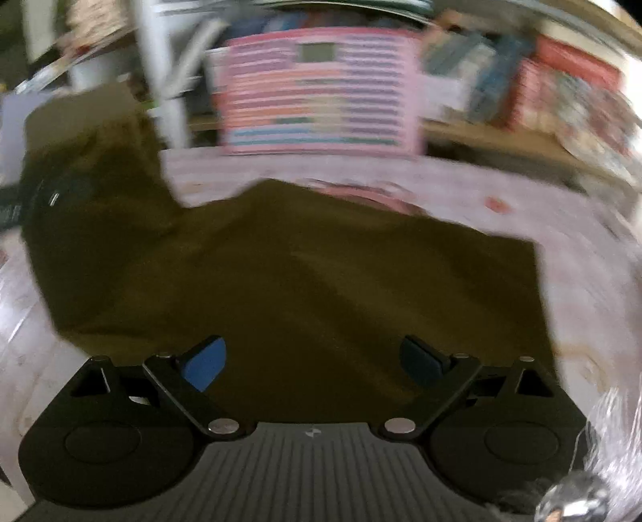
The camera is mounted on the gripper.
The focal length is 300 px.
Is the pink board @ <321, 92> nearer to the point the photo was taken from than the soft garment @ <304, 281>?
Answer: no
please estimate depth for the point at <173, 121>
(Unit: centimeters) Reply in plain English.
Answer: Measured from the camera, the point at <173, 121> is 49.6 cm away.
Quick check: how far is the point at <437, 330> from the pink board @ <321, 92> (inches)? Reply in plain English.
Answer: The vector from the point at <437, 330> to the pink board @ <321, 92> has a length of 14.9 in.
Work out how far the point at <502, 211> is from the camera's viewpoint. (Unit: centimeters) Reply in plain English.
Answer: From where the picture was taken, the point at <502, 211> is about 30.5 cm away.
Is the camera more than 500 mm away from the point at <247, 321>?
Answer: no
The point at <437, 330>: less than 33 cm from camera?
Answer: yes
